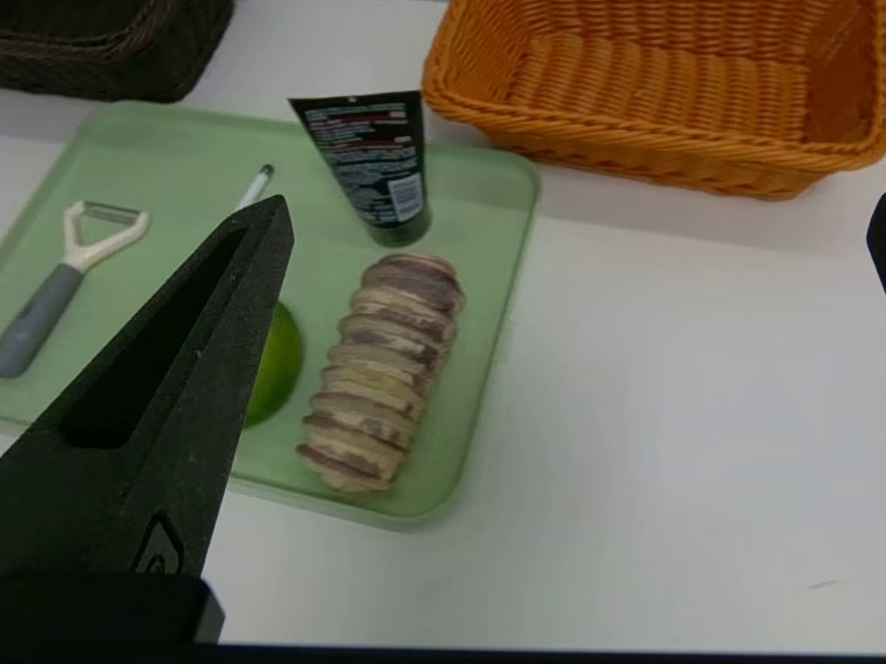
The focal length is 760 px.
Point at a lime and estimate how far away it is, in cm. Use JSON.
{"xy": [288, 364], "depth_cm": 46.2}
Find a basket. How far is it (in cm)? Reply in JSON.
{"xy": [663, 59], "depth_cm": 58.4}
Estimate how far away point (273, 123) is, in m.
0.581
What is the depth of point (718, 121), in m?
0.549
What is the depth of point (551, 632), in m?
0.391
